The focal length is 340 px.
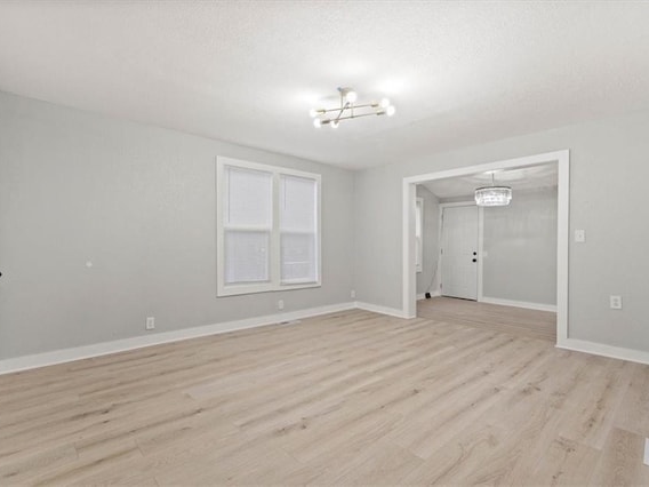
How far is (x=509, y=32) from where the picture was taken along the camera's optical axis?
84.4 inches

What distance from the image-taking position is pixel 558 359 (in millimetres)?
3456

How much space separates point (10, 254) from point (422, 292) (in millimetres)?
6754

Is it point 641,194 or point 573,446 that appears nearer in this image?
point 573,446

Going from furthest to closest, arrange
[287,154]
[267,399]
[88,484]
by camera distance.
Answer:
1. [287,154]
2. [267,399]
3. [88,484]

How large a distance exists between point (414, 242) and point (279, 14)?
407cm

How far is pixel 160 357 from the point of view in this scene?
10.9 ft

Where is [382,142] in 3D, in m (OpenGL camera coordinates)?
(0.74, 1.30, -4.43)

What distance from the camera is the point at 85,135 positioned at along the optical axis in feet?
10.9

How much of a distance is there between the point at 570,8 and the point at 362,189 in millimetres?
4124

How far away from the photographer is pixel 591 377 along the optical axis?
9.82 ft

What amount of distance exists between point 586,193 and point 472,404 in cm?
273

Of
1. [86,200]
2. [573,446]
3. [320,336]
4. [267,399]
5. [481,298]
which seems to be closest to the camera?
[573,446]

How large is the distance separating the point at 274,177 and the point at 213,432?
3550mm

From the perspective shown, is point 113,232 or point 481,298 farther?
point 481,298

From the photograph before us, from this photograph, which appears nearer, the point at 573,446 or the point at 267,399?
the point at 573,446

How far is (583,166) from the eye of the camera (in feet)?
12.4

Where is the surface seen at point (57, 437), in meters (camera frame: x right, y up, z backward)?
(-1.56, -1.13, -1.93)

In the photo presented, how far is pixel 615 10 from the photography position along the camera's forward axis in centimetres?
196

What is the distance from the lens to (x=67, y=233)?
3214 mm

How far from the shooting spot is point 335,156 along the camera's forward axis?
509 cm

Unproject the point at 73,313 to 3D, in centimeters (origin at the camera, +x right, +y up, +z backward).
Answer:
(-243, -68, -322)

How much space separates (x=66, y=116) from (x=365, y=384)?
3.72m
